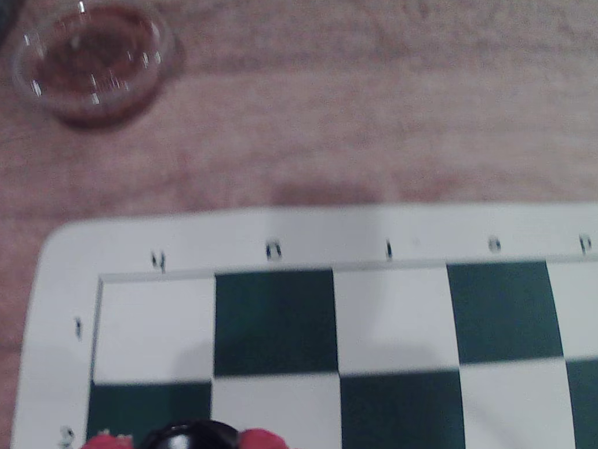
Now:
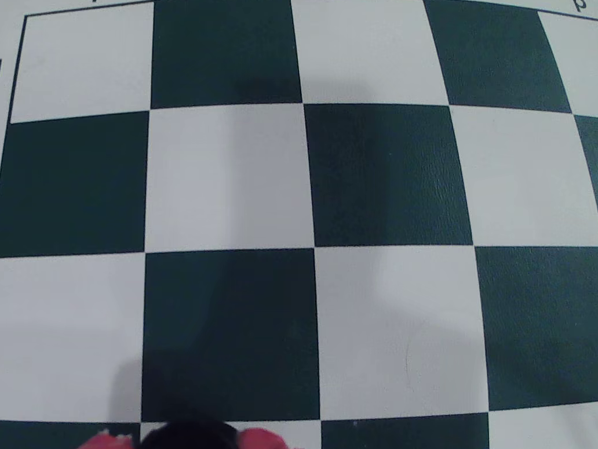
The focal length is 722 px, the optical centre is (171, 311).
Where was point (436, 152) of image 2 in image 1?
[444, 411]
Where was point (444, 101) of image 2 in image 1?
[456, 362]
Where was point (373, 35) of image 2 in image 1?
[399, 302]
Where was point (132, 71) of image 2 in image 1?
[198, 338]
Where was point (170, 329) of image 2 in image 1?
out of view
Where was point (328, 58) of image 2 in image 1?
[363, 327]
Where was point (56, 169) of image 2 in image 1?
[134, 426]
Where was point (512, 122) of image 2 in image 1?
[511, 375]
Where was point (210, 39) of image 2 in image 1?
[262, 309]
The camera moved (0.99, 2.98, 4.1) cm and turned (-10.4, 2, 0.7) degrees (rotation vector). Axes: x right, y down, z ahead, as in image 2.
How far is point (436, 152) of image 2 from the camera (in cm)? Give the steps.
In image 1: (444, 411)
Lens distortion: too large to triangulate
Depth: about 15.4 cm
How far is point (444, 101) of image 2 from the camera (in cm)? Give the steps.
In image 1: (456, 362)
Lens distortion: too large to triangulate
Depth: about 15.7 cm
